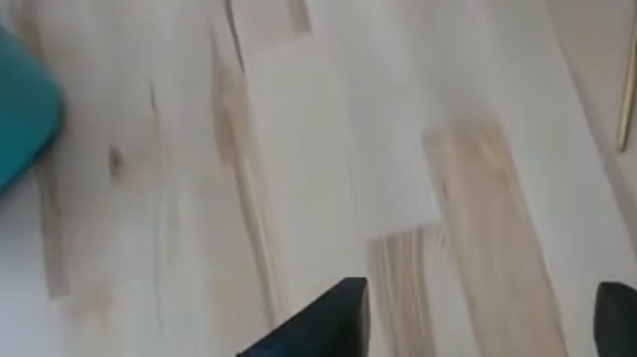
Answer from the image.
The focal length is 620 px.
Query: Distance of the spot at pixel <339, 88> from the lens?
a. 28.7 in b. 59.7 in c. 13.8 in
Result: c
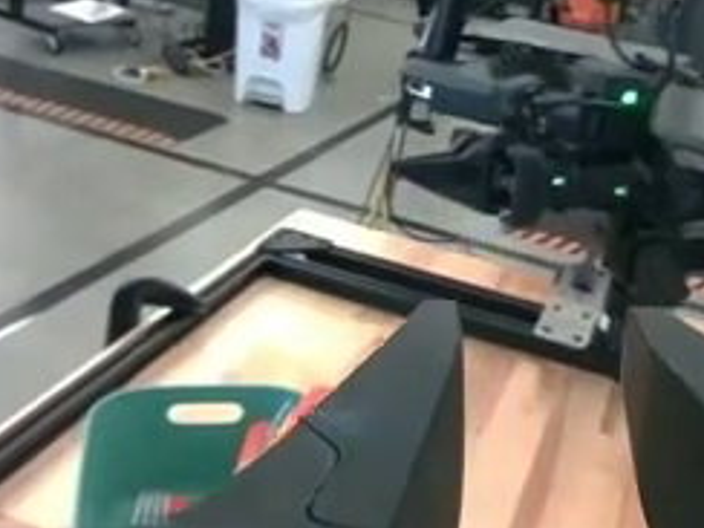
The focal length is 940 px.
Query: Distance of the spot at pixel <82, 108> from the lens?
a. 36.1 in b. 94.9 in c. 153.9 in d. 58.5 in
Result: c
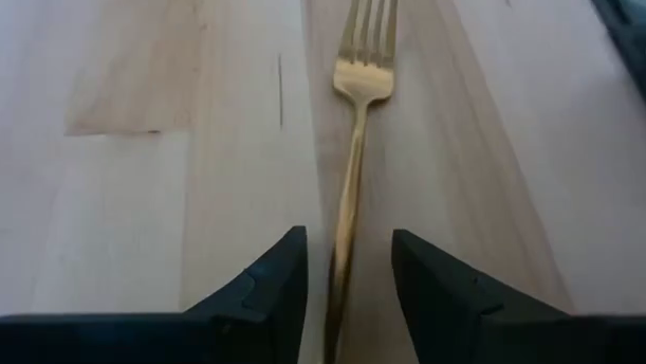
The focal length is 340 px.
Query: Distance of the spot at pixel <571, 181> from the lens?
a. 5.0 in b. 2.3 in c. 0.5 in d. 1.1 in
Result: a
